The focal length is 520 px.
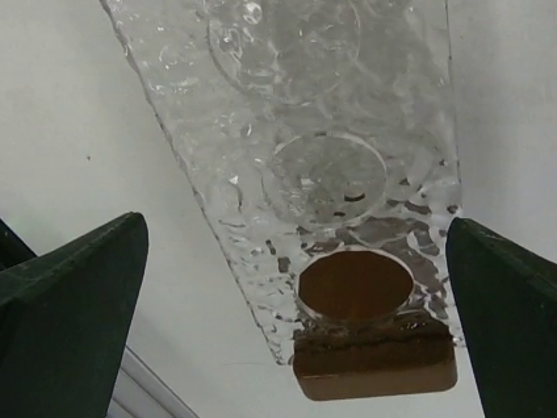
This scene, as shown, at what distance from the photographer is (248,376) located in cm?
34.5

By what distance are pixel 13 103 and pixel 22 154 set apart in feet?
0.089

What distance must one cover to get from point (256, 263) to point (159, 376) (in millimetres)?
214

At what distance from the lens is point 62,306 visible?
102 millimetres

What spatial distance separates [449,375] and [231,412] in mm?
231

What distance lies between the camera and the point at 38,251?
0.278m

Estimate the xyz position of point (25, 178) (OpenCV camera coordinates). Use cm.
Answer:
(-11.6, -1.5, 24.3)

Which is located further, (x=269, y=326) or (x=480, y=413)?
(x=480, y=413)

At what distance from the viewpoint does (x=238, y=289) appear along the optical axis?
0.938ft

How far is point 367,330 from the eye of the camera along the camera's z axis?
189mm

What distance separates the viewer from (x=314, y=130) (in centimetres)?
13.8

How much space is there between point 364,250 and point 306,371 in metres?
0.058

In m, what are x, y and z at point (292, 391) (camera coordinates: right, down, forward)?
(0.010, 0.120, 0.354)

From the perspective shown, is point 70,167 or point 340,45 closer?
point 340,45

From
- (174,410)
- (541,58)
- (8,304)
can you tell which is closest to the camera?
(8,304)

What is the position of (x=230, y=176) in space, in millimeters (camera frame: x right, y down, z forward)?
(-14, -10, 151)

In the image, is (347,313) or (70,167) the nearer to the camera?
(347,313)

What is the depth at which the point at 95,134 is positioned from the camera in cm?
22.2

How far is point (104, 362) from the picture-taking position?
0.125 metres

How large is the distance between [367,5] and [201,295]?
0.688 ft

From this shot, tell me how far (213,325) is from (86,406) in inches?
7.76

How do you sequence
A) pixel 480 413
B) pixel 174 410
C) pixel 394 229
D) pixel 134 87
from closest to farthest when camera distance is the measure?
pixel 394 229, pixel 134 87, pixel 480 413, pixel 174 410

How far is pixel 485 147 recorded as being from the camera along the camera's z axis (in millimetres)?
209
